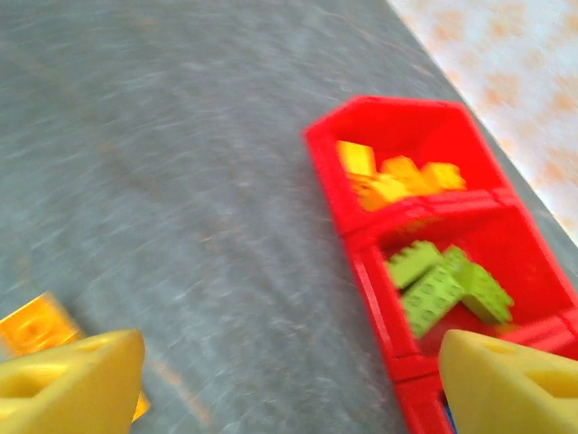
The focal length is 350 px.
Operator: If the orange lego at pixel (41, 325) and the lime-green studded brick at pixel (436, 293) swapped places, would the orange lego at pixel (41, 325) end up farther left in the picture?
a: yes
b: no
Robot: b
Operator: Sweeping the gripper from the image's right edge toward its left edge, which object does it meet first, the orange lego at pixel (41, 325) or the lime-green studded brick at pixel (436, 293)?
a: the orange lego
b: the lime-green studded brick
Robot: b
